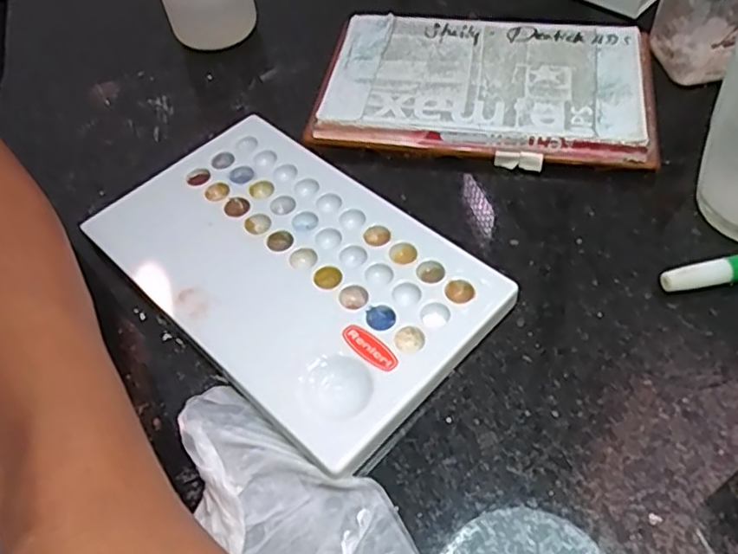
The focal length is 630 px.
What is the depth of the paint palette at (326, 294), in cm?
24.5
